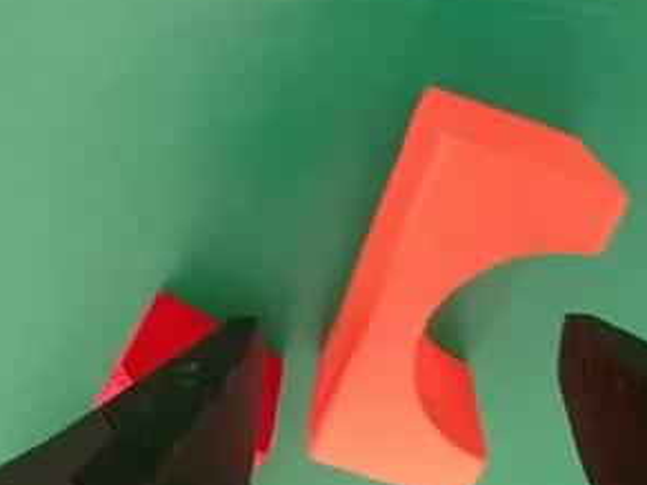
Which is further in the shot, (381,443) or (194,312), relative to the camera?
(194,312)

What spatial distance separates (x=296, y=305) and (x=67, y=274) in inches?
1.65

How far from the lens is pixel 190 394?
0.256 feet

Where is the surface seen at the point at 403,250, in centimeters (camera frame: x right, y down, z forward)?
(1.1, 0.1, 10.1)

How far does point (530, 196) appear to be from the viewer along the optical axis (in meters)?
0.10

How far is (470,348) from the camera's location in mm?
136

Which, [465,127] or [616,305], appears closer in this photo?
[465,127]

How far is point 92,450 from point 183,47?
71 millimetres

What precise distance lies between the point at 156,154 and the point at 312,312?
41mm

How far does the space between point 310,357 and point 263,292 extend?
0.62 inches

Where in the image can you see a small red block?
[167,354]

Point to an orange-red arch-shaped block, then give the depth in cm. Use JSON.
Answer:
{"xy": [392, 310], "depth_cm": 10.4}

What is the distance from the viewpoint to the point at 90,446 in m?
0.07

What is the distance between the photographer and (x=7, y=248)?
5.30 inches

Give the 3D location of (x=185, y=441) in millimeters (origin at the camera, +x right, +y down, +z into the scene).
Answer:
(-13, 19, 71)

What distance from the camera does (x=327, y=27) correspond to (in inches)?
4.58

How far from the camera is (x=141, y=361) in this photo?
12.1cm

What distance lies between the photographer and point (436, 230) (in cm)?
10.0
